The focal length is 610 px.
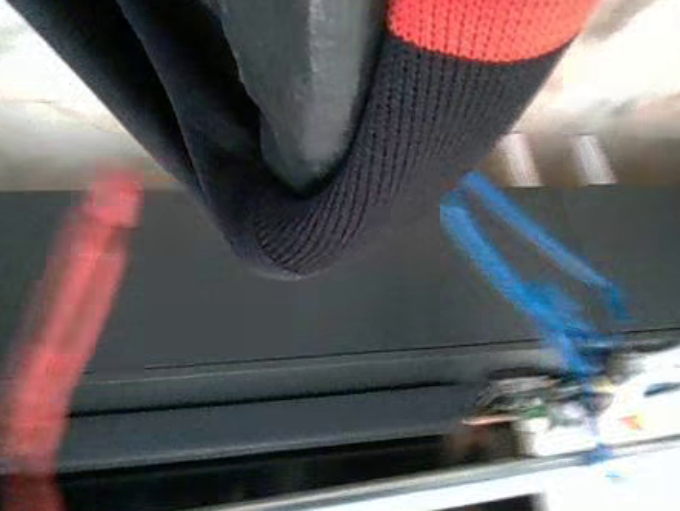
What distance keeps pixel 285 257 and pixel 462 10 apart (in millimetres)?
44

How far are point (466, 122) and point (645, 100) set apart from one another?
1.442 meters

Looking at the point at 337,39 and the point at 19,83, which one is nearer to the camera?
the point at 337,39

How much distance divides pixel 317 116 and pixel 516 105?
0.021 metres

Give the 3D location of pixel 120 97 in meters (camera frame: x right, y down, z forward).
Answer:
(-0.039, -0.028, 0.107)

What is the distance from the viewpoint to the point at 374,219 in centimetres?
7.5

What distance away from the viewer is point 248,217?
8.9 cm

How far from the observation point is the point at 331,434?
3.326ft

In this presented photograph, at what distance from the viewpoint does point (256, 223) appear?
0.088 metres

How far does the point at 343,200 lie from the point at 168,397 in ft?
2.778

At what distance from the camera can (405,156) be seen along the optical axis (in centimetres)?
6.5

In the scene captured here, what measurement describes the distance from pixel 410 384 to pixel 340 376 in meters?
0.158

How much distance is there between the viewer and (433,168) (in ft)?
0.220

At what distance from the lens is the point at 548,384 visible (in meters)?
1.173

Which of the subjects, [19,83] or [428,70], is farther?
[19,83]

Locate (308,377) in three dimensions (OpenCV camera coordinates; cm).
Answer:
(-4.7, 17.9, 90.0)

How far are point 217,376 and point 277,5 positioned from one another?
0.848m

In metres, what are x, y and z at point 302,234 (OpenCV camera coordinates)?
(-0.005, -0.003, 0.081)

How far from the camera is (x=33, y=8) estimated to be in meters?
0.104

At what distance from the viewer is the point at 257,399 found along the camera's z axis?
3.148 ft
